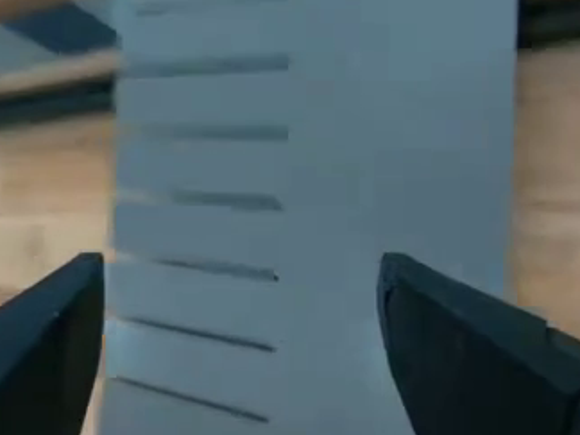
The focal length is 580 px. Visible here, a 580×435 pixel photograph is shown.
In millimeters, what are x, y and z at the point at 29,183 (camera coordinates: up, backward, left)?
(21, -346, 164)

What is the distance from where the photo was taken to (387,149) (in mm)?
248

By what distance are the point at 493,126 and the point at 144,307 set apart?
178 mm

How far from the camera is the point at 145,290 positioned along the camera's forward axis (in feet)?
0.944

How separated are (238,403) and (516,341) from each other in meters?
0.208

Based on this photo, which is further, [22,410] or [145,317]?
[145,317]

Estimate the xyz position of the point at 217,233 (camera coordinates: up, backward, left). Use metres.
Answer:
(-0.007, -0.274, 0.035)

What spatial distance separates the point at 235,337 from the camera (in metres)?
0.269

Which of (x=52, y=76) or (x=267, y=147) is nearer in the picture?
(x=267, y=147)

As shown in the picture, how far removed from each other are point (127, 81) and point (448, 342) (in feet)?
0.814

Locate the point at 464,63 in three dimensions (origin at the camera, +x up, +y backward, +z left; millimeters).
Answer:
(61, -238, -67)

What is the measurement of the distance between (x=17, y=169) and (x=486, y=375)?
1.126ft

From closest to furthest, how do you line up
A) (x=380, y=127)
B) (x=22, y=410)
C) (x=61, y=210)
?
(x=22, y=410)
(x=380, y=127)
(x=61, y=210)

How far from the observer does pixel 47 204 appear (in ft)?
1.108

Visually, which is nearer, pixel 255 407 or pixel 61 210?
pixel 255 407

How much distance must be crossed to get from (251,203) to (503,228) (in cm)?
10.4

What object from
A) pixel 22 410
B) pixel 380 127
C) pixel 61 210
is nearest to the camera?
pixel 22 410

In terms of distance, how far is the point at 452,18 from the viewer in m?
0.239

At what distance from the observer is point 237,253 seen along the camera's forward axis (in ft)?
0.888

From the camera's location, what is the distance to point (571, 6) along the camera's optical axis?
247mm

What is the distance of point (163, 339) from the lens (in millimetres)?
283

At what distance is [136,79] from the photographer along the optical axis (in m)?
0.289

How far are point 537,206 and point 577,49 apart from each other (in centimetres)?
6.6
